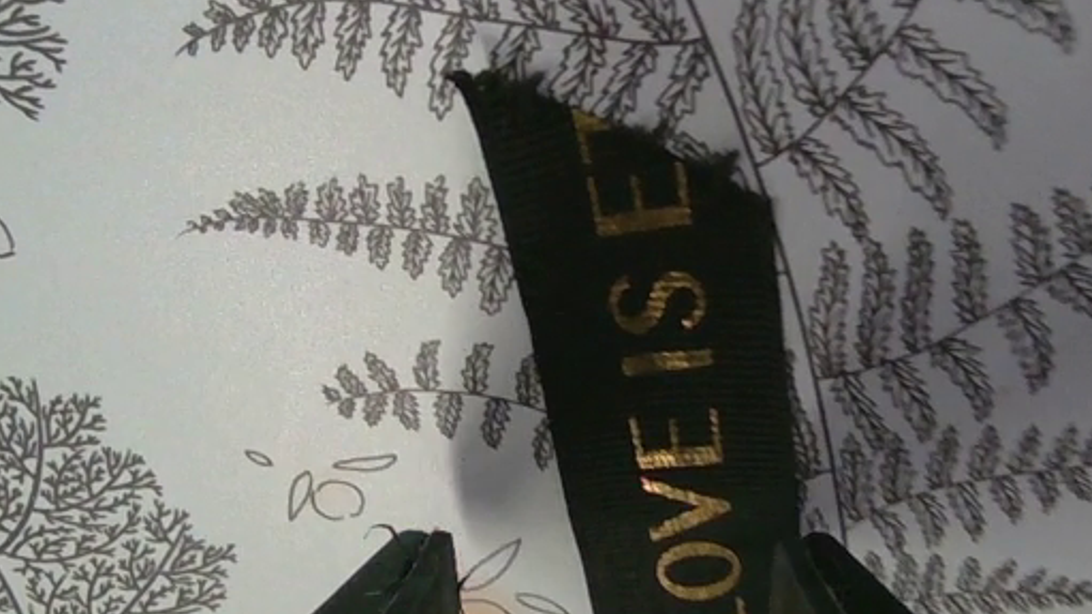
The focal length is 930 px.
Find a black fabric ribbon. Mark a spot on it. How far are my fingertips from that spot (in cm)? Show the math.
Where the fingertips would meet: pixel (620, 580), depth ≈ 9.5 cm
Black fabric ribbon: pixel (657, 377), depth ≈ 9.4 cm
Ahead = object depth - fingertip depth = 9.4 - 9.5 = -0.1 cm
Right of the fingertips ≈ 0.4 cm
Down from the fingertips ≈ -2.1 cm
Straight-line distance = sqrt(ahead^2 + right^2 + down^2) = sqrt((-0.1)^2 + 0.4^2 + (-2.1)^2) = 2.1 cm
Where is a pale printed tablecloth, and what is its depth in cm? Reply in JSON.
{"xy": [80, 163], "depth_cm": 8.7}
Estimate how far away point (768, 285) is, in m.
0.090
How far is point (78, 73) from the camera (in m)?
0.084
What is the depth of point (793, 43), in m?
0.080
